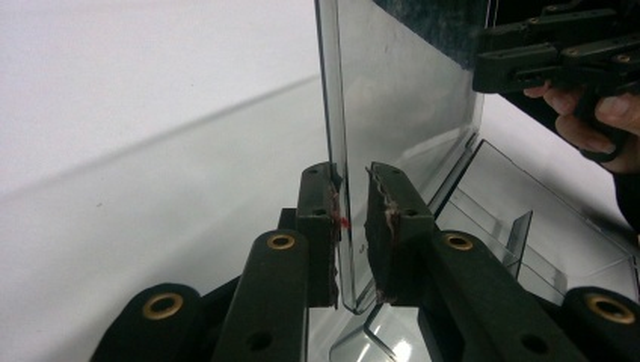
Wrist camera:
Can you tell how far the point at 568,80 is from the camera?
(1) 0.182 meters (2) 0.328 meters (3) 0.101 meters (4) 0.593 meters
1
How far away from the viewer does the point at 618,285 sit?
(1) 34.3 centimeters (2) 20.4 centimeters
2
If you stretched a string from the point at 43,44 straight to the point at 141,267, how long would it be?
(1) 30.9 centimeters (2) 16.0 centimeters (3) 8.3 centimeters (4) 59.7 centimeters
2
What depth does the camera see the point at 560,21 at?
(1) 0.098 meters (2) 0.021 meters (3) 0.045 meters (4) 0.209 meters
4
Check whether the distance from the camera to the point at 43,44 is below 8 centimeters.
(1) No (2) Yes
1
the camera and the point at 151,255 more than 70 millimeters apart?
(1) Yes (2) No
1
